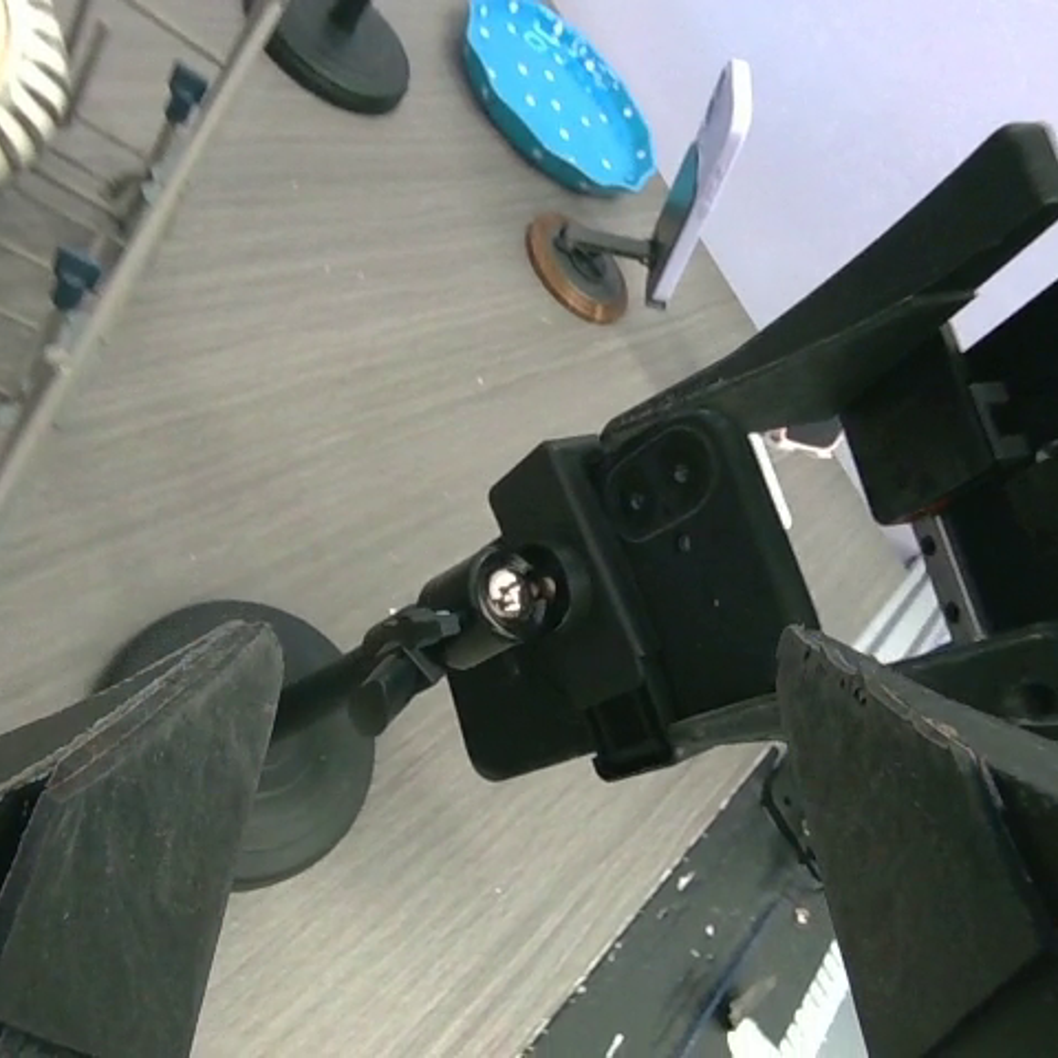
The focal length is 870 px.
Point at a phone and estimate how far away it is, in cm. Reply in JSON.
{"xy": [726, 126], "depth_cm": 50.6}
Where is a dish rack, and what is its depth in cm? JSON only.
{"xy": [36, 265], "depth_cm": 36.8}
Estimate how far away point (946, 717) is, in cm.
9.8
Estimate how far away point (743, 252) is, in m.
0.820
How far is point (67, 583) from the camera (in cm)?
32.4
